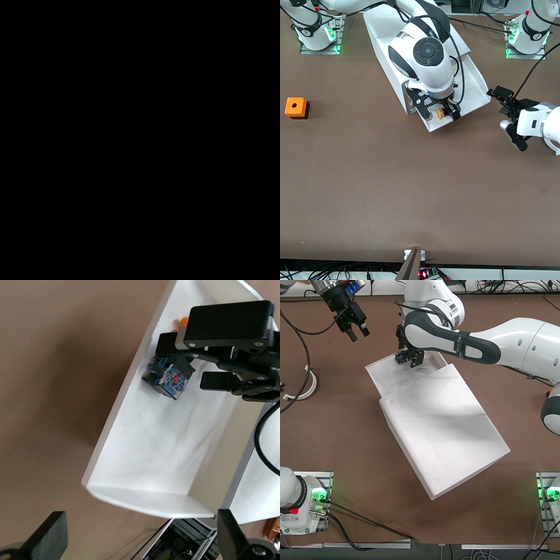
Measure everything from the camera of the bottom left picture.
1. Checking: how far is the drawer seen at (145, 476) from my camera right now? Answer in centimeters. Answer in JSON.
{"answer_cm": 34.2}
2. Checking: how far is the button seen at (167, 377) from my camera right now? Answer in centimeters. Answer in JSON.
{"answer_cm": 28.0}
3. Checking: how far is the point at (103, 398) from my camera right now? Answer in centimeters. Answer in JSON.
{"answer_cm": 50.2}
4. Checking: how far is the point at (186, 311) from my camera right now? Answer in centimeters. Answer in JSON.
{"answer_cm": 30.0}
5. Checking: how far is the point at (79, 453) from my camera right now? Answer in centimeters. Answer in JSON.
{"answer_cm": 50.8}
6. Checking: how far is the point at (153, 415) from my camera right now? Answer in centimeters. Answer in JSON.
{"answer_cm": 32.3}
